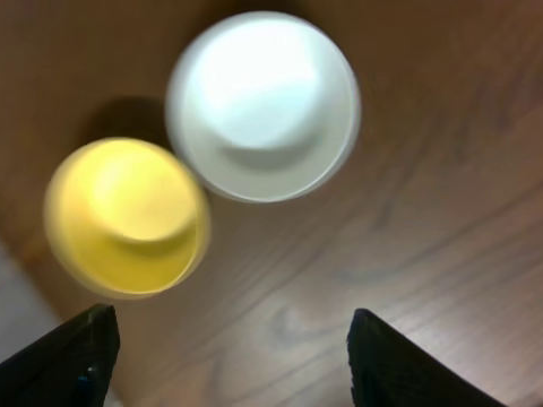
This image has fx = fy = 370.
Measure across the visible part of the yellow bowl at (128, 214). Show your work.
Physical size ≈ 12.4 cm
Opposite edges: (79, 148), (171, 286)
Size in the image = sqrt((171 - 79)^2 + (286 - 148)^2) = 166 px
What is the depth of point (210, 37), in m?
0.270
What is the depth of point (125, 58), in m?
0.287
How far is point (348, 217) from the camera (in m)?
0.286
